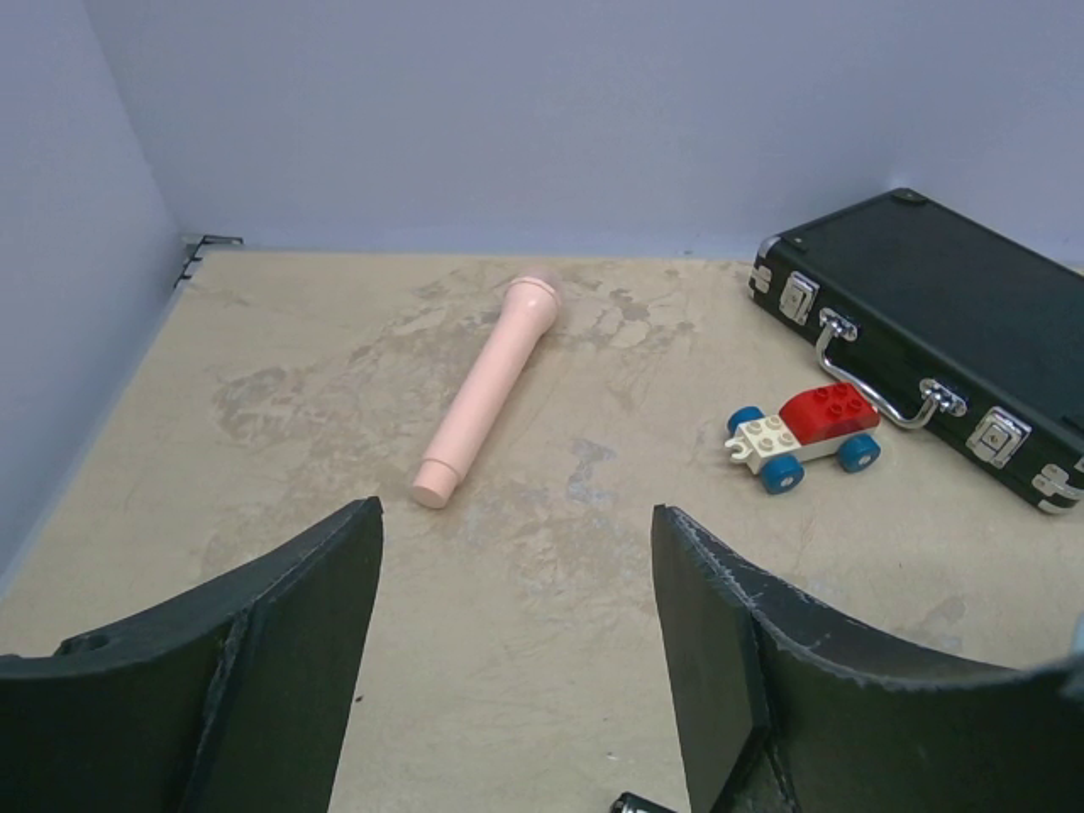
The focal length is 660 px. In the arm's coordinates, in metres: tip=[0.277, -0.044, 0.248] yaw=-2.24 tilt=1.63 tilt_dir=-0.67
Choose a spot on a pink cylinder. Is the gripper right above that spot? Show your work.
Pink cylinder: pixel (532, 300)
Where the gripper would land: (522, 811)
Offset right in the picture ~ -0.001 m
Offset up in the picture ~ 0.346 m
Picture right, in the arm's axes = (cos(yaw), sin(yaw)) = (cos(-2.24), sin(-2.24)) = (-0.620, -0.784)
Picture up, in the arm's axes = (-sin(yaw), cos(yaw)) = (0.784, -0.620)
Move = offset right * picture right + offset up * picture up = -0.001 * (-0.620, -0.784) + 0.346 * (0.784, -0.620) = (0.272, -0.214) m
Goal = tip + move = (0.277, -0.044) + (0.272, -0.214) = (0.549, -0.258) m
Length of the move = sqrt(0.272**2 + (-0.214)**2) = 0.346 m
Lined up (within 0.02 m)? 0.346 >= 0.02, so no
